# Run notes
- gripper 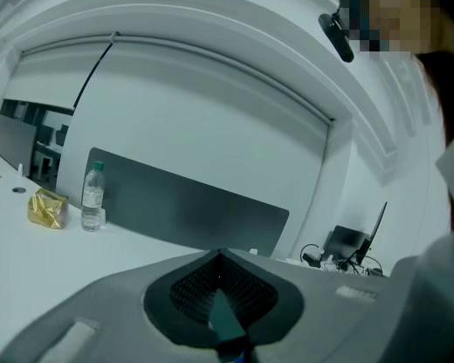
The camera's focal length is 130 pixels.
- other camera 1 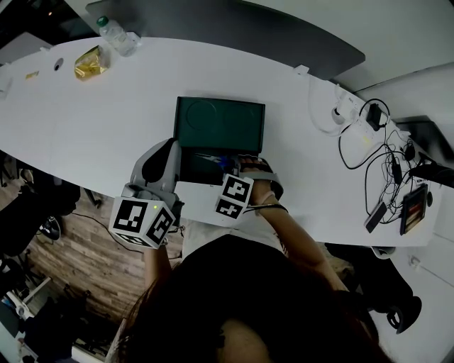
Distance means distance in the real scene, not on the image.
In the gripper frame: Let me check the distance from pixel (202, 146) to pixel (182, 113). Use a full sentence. The segment joining pixel (202, 146) and pixel (182, 113) has a length of 8.9 inches.
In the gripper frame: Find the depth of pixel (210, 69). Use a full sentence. The camera is separated from pixel (210, 69) by 26.3 inches.
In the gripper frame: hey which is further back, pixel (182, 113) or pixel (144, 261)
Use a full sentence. Ranking pixel (182, 113) and pixel (144, 261) by depth, the farther comes out as pixel (182, 113).
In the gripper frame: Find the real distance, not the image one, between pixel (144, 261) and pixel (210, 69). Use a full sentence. The vector from pixel (144, 261) to pixel (210, 69) has a length of 39.4 inches.
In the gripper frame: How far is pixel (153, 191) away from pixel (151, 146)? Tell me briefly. Straight-line distance, pixel (153, 191) to pixel (151, 146): 14.1 inches.
